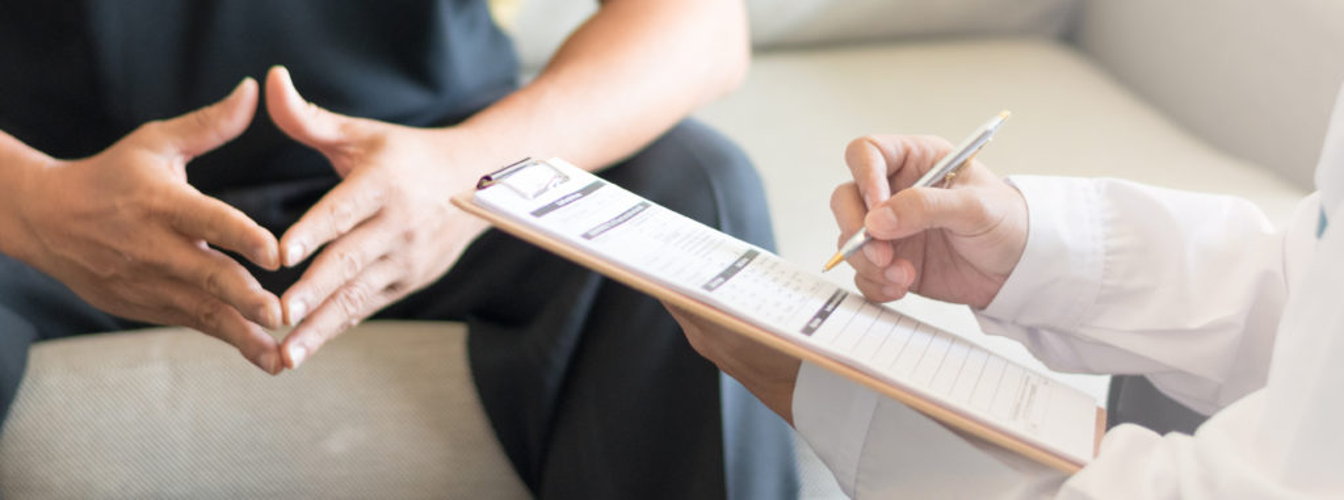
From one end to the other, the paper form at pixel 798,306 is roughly 0.29 m.
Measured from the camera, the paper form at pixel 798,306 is 0.71 m away.
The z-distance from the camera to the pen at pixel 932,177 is 0.78 m.
